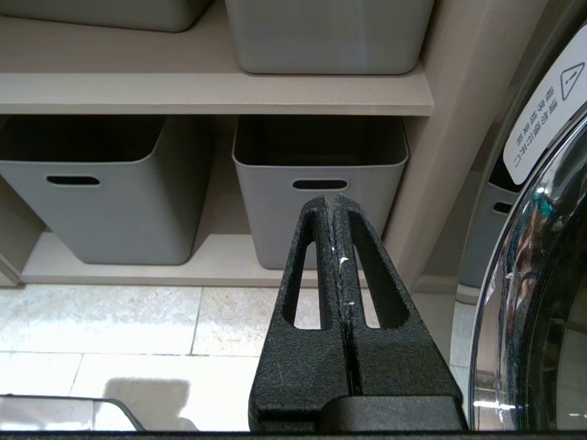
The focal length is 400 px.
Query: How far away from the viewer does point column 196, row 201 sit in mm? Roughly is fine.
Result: 842 mm
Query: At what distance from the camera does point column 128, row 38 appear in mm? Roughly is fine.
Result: 580 mm
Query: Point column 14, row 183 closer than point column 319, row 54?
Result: No
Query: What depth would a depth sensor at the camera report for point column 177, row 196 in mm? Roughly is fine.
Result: 709 mm
